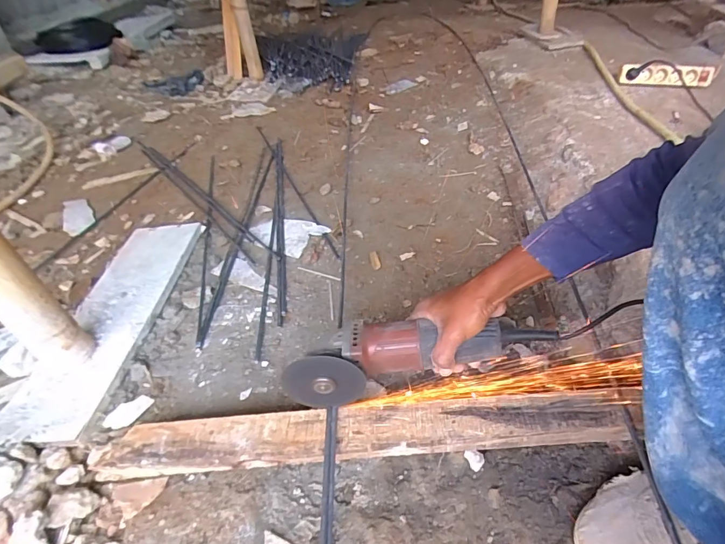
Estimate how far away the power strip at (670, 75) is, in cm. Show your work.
Edges: (620, 72), (715, 76)
True size ≈ 29.9 cm
Size in the image = √((715 − 620)² + (76 − 72)²) = 95 px
Focal length ≈ 420 px
Depth = focal length × true size ÷ size in the image = 420 × 29.9 ÷ 95 = 132.2 cm
